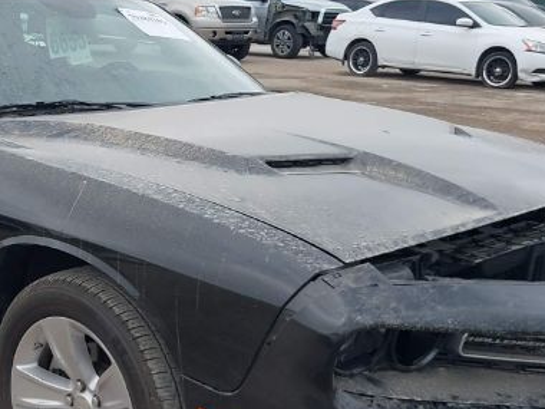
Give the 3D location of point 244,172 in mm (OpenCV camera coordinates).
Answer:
(-77, -85, 2535)

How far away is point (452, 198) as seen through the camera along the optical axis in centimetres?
258

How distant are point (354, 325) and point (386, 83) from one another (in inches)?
548

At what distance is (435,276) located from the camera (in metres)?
2.36

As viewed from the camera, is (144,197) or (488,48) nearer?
(144,197)

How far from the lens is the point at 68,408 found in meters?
2.49

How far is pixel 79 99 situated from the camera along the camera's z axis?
10.6 feet

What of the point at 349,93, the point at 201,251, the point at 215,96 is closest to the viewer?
the point at 201,251

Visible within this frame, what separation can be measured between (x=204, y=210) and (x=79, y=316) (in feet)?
1.45

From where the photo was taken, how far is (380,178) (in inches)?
105

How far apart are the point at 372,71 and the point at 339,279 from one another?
15308 mm

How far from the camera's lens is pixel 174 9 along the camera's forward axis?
1821 cm

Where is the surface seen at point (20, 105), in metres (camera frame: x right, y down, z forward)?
(-0.84, -0.33, 3.05)

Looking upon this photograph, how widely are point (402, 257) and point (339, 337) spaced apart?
0.38m

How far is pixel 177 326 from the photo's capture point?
2.17 m

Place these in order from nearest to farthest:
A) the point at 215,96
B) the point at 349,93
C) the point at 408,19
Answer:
the point at 215,96 → the point at 349,93 → the point at 408,19

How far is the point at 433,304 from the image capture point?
2.10m

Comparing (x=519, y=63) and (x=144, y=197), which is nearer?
(x=144, y=197)

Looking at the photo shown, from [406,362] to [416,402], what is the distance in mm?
122

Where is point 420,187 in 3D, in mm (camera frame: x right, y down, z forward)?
(404, -46, 2633)

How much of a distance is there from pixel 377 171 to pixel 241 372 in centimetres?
90

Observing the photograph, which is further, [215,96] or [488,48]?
[488,48]

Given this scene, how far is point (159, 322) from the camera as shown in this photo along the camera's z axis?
7.25ft
